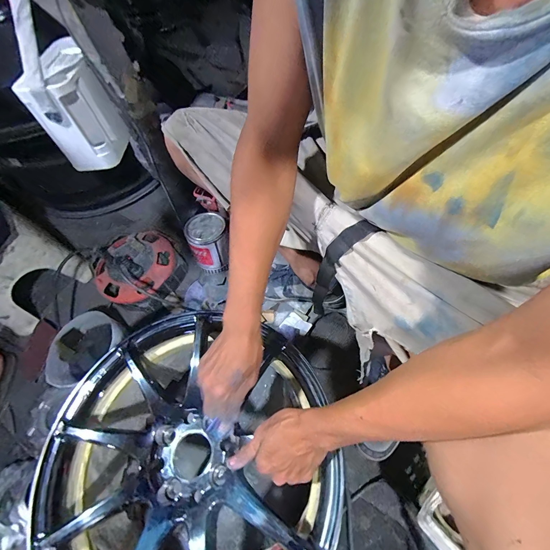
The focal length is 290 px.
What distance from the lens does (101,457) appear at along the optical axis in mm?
485

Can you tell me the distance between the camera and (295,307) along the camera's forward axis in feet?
2.370

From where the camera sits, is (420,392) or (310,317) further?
(310,317)

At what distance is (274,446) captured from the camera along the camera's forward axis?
0.364 metres

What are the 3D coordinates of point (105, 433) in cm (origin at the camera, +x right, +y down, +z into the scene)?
(-25.6, 23.9, 43.6)

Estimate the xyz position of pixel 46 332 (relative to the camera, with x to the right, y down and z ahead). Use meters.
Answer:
(-0.589, 0.149, 0.746)

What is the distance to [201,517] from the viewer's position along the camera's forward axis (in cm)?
37.9

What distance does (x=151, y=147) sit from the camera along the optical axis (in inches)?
24.20

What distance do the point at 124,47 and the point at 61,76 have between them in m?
0.118

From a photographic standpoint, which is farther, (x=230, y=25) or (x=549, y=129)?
(x=230, y=25)

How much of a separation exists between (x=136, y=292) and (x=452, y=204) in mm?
666

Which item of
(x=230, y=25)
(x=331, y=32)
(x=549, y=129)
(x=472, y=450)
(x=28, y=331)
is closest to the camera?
(x=549, y=129)

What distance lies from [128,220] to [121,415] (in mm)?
596

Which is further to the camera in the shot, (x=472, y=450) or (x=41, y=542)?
(x=41, y=542)

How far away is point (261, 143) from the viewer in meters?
0.316

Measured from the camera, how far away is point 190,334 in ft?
1.743

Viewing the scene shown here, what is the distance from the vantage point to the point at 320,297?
1.634ft

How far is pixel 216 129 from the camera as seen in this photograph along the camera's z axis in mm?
454

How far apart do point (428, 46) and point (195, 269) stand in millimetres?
683

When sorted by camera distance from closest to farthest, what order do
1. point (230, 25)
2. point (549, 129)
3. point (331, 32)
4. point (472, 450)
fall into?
point (549, 129) → point (331, 32) → point (472, 450) → point (230, 25)

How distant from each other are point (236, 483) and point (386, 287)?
328 mm

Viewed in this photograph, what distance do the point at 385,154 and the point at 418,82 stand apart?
0.057m

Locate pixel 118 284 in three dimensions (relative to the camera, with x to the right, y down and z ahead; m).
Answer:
(-0.378, 0.022, 0.696)
